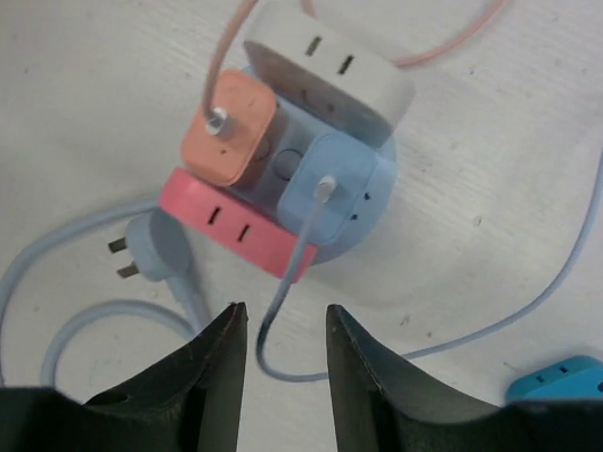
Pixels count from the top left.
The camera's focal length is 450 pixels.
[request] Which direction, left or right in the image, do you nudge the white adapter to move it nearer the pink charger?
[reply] left
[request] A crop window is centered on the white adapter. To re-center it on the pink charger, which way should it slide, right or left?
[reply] left
